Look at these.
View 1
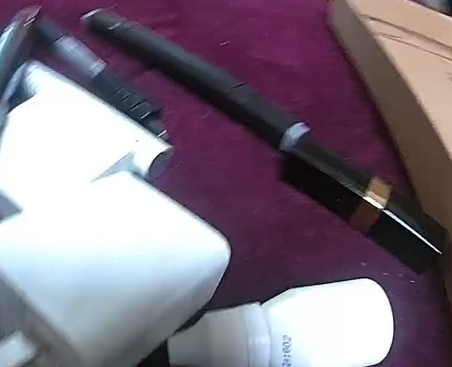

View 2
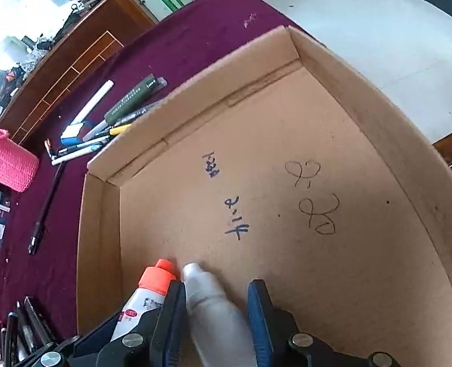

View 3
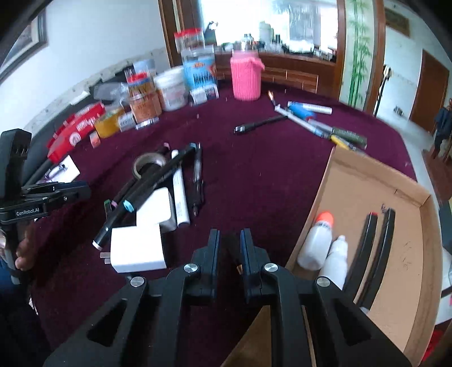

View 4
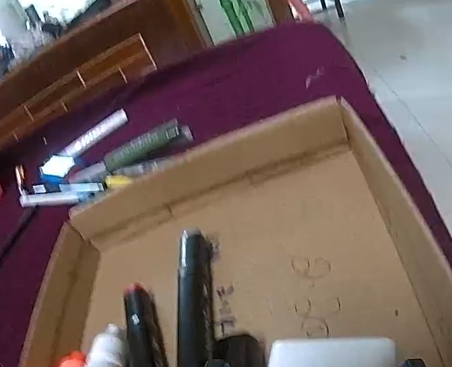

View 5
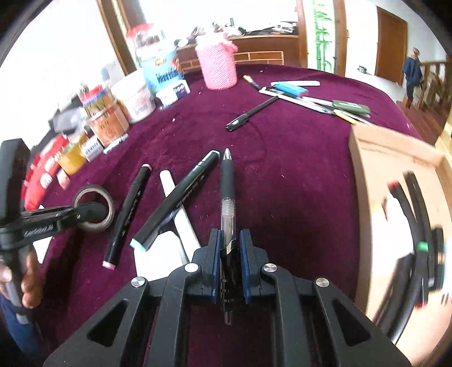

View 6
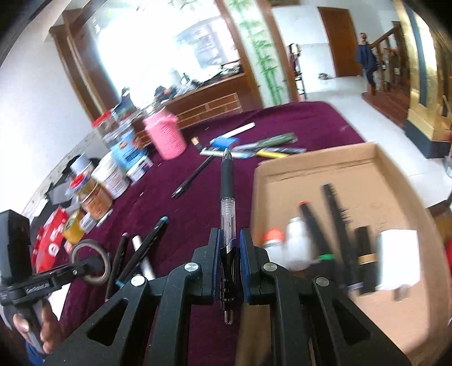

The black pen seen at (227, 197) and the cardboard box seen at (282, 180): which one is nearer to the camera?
the black pen
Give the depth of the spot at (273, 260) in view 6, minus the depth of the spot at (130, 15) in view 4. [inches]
-35.9 in
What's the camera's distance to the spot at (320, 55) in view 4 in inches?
16.4 in
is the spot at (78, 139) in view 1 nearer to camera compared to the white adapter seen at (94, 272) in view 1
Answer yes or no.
no
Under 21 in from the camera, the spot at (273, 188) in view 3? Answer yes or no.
yes
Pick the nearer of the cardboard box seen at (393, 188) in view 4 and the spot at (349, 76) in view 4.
the cardboard box seen at (393, 188) in view 4
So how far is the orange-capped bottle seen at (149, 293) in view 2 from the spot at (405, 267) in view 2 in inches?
5.3 in
